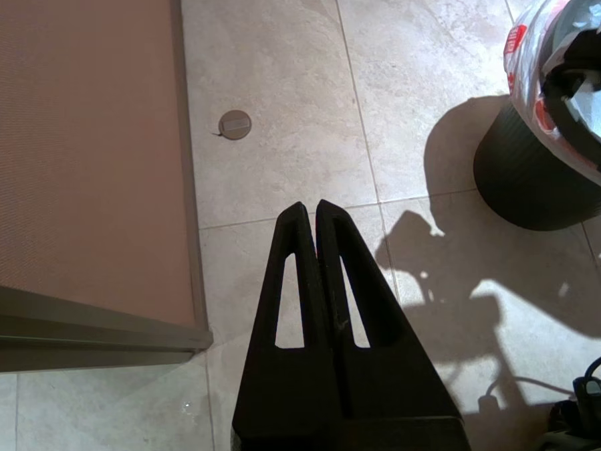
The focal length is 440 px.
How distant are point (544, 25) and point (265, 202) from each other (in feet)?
1.45

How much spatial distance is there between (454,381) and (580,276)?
25.5 cm

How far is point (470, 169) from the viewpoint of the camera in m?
0.75

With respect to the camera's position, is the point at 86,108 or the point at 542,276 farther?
the point at 542,276

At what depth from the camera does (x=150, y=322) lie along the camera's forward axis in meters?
0.38

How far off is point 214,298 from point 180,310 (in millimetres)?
146

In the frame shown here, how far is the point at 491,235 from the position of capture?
0.71 metres

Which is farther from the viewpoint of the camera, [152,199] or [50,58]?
[152,199]

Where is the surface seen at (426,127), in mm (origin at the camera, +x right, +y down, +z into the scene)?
(217, -171, 782)

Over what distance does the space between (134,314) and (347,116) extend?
1.848 feet

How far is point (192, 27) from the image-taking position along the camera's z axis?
33.56 inches

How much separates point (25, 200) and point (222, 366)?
472 mm

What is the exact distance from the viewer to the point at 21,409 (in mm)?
618

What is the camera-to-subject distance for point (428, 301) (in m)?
0.68

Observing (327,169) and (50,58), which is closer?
(50,58)

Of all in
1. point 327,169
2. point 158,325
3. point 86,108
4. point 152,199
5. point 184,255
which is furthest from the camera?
point 327,169

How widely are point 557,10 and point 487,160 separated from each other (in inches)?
9.38

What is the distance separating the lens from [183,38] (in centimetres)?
83.4

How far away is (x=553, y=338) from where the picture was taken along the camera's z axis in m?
0.66

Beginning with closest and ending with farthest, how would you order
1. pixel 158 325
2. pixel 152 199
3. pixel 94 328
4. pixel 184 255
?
pixel 94 328 → pixel 158 325 → pixel 152 199 → pixel 184 255

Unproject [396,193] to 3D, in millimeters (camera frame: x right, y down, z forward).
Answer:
(155, -52, 740)

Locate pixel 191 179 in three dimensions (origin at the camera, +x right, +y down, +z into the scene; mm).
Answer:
(-184, -76, 714)

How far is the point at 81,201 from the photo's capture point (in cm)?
30.5
